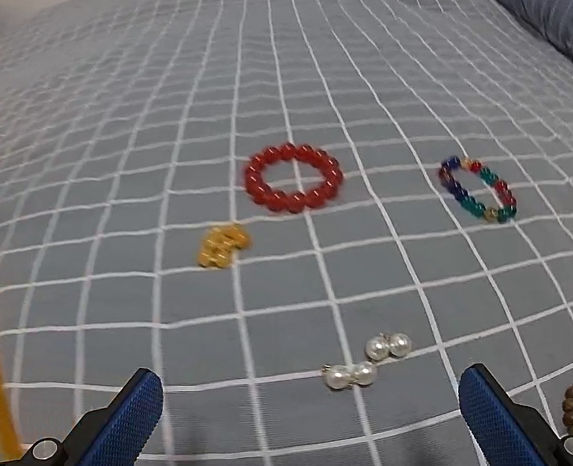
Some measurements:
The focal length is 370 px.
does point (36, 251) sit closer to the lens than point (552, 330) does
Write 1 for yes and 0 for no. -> 0
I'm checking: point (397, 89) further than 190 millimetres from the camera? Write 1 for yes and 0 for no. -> 1
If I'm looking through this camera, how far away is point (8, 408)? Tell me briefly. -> In this image, the depth of point (8, 408) is roughly 152 millimetres.
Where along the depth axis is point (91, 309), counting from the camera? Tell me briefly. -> Relative to the camera, point (91, 309) sits at a depth of 196 millimetres.
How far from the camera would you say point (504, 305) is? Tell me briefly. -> The camera is separated from point (504, 305) by 185 millimetres.
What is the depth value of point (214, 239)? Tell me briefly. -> The camera is separated from point (214, 239) by 225 millimetres.
